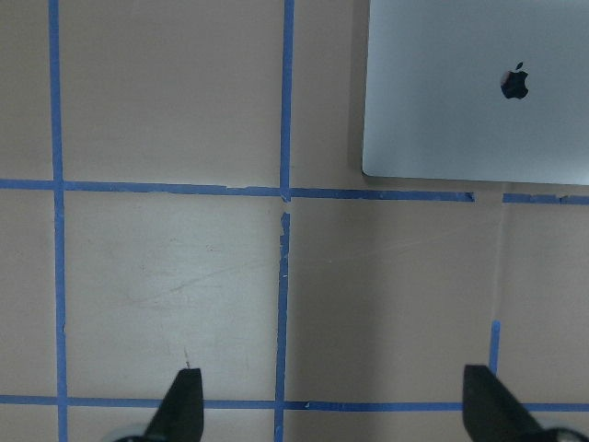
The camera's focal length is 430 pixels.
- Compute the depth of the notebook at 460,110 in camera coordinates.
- The camera's distance to the notebook at 460,110 comes out to 17.6 in.
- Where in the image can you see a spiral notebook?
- No spiral notebook in view, so I can't say.
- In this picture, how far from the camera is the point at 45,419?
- The camera's distance to the point at 45,419 comes out to 18.8 in.
